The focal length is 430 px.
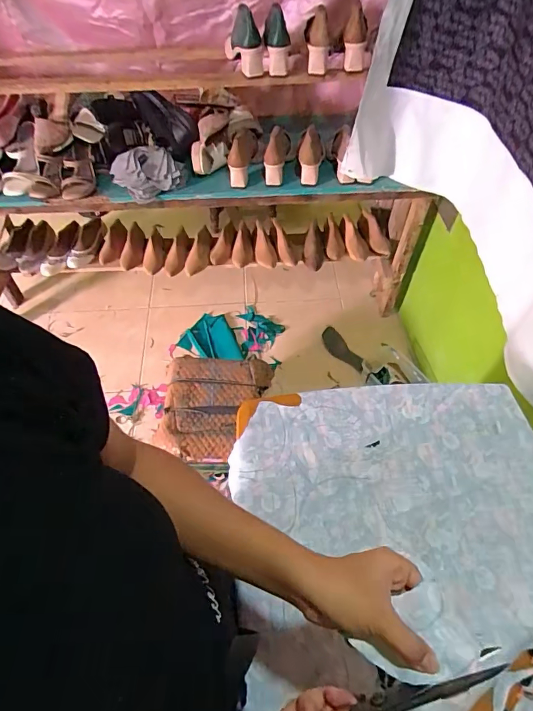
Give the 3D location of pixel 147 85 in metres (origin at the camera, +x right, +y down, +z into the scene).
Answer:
(-0.312, -0.710, 1.127)

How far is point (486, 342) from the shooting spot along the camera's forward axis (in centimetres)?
170.0

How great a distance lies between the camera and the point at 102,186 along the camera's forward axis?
1258 mm

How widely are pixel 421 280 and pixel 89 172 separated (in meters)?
1.195

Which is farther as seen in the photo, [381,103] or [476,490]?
[381,103]

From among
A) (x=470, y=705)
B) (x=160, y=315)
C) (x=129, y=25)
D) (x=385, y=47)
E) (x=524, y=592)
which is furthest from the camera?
(x=160, y=315)

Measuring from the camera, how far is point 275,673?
19.52 inches

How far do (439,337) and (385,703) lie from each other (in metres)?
1.627

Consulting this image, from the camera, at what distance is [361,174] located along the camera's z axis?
4.011 feet

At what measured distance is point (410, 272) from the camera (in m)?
1.612

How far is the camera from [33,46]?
4.252 feet

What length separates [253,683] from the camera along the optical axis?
492mm

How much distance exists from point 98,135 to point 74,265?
50.7 cm

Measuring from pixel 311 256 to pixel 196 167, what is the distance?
0.595m

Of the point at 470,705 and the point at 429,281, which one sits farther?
the point at 429,281

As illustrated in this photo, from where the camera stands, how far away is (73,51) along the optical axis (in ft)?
4.190

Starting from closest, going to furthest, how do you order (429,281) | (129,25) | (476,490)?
(476,490), (129,25), (429,281)

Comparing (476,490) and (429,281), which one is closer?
(476,490)

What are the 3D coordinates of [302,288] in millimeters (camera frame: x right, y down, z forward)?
(165, -303, 1932)

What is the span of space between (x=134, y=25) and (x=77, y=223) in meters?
0.720

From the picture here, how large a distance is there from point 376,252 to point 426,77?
65.8 centimetres

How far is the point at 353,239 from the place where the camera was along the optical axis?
5.362ft

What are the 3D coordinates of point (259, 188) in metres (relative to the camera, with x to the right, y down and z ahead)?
(-0.019, -0.489, 1.252)
